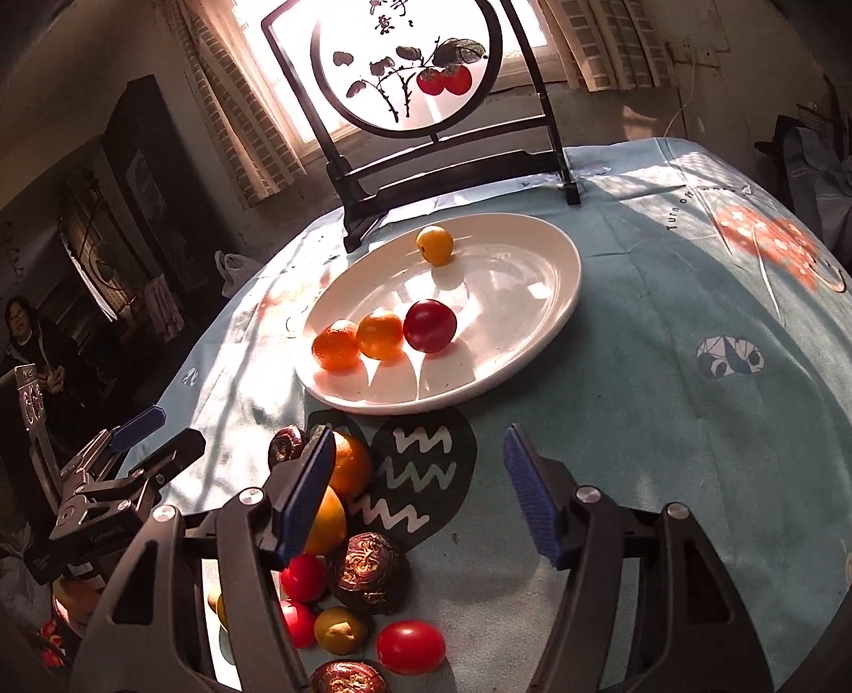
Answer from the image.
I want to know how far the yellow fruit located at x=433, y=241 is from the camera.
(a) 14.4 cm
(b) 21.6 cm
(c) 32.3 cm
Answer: (c)
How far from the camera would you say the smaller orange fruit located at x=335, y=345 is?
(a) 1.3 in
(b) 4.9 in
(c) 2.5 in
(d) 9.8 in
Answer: (d)
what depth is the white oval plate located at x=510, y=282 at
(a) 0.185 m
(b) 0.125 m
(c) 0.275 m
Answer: (c)
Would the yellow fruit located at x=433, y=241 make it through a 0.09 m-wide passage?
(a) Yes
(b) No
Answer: (a)
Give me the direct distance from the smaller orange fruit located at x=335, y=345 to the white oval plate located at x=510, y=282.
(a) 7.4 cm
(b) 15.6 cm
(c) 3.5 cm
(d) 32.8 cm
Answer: (b)
